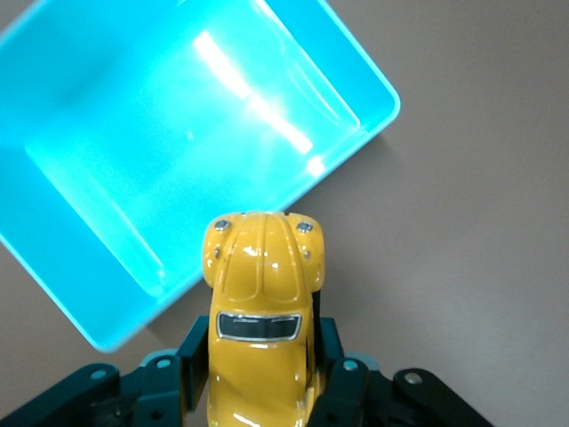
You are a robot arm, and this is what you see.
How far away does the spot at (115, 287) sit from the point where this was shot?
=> around 350 millimeters
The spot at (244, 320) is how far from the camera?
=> around 126 millimeters
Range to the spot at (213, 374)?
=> around 129 millimeters
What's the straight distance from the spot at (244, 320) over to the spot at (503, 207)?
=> around 350 millimeters
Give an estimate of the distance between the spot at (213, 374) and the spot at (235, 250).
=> around 47 millimeters
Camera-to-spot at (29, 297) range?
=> around 391 millimeters
